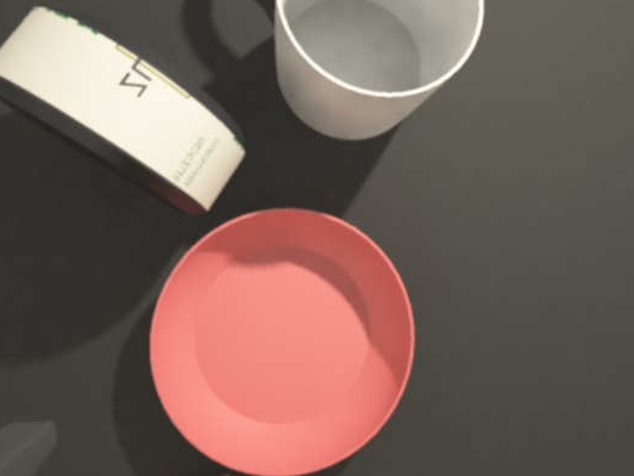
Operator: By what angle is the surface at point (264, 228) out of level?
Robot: 55°
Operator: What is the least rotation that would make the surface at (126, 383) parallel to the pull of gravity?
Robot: 90°
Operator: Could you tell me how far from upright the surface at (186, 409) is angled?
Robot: 26°
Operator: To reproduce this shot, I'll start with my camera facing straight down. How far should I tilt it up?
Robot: 7°
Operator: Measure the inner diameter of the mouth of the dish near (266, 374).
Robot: 3.9 in
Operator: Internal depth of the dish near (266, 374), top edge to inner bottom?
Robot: 0.9 in
